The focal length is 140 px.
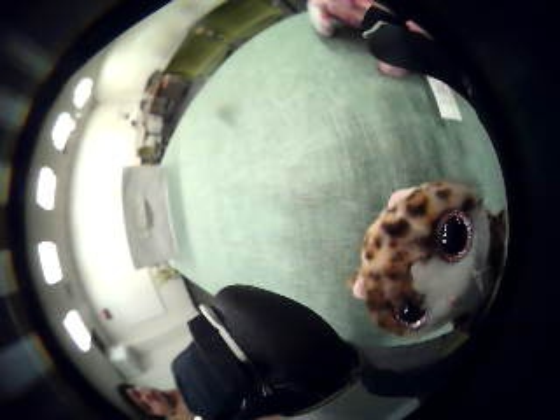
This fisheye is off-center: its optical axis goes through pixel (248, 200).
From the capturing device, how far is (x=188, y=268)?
355 millimetres

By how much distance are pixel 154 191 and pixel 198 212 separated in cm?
28.0

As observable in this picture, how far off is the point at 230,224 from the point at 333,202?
0.13 metres

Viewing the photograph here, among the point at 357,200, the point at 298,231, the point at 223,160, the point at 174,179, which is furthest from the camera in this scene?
the point at 174,179

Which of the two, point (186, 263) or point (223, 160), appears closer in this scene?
point (223, 160)

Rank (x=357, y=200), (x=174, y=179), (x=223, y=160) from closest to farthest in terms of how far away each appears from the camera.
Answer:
1. (x=357, y=200)
2. (x=223, y=160)
3. (x=174, y=179)

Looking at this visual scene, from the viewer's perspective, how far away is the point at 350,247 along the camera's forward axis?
0.271 ft

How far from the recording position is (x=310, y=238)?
10.6 cm

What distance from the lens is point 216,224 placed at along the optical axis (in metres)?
0.21

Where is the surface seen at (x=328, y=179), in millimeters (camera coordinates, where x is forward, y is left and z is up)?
(93, -60, 16)

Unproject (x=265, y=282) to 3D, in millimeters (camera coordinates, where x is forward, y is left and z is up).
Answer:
(146, -19, -97)

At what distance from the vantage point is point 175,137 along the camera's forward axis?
1.111 ft

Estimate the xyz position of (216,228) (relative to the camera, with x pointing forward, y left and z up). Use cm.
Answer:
(20.9, 5.2, -4.3)

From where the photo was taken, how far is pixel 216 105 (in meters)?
0.19

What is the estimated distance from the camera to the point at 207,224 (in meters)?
0.23

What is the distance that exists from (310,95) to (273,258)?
0.16 m

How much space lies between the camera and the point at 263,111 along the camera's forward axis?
12.7cm

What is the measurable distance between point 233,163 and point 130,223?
39.9 centimetres

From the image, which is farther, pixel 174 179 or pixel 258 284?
pixel 174 179

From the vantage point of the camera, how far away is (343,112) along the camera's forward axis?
76mm

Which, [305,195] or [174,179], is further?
[174,179]

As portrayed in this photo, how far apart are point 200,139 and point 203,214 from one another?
0.453 feet

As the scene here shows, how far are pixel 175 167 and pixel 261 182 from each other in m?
0.30
